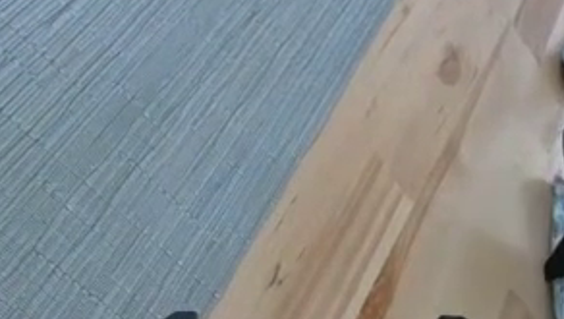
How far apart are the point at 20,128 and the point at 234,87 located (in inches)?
4.16

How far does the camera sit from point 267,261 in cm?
28.8

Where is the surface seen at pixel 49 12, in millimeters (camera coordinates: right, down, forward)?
(-94, -58, 259)

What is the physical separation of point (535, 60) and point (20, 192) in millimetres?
410

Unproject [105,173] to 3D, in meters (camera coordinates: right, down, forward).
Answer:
(-0.071, 0.006, 0.252)

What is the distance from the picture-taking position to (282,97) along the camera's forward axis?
32.5 cm

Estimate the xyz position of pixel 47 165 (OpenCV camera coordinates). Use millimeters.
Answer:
(-90, 3, 239)

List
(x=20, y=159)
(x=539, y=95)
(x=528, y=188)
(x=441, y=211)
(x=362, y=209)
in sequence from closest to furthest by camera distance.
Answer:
(x=20, y=159) < (x=362, y=209) < (x=441, y=211) < (x=528, y=188) < (x=539, y=95)

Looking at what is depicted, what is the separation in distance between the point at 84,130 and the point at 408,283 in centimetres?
19.1

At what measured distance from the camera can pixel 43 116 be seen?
24.4 cm

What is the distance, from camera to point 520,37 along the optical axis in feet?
1.628

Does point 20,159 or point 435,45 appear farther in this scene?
point 435,45

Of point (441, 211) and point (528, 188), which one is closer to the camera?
point (441, 211)

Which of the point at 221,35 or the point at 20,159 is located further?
the point at 221,35

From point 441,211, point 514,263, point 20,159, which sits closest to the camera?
point 20,159

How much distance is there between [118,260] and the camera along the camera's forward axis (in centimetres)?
24.4

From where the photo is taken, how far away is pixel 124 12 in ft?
0.923

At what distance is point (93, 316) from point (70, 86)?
9.2cm

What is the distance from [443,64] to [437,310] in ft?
0.537

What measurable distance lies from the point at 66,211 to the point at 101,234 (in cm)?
1.6

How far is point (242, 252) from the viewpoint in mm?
281

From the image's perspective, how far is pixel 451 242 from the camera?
0.375m

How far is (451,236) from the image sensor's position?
14.82 inches
